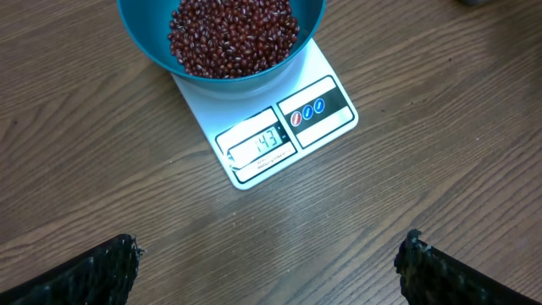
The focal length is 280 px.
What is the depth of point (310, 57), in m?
0.30
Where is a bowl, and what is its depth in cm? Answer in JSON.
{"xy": [146, 13], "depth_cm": 24.6}
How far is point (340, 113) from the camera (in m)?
0.30
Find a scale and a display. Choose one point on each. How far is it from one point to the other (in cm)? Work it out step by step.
Scale: at (266, 124), depth ~ 28.7 cm
Display: at (266, 141), depth ~ 28.7 cm
Gap in the image plane ~ 1.8 cm
Depth gap = 28.7 - 28.7 = 0.0 cm
Total distance = sqrt(gap in the image plane**2 + depth gap**2) = sqrt(1.8**2 + 0.0**2) = 1.8 cm
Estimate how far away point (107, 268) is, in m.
0.08
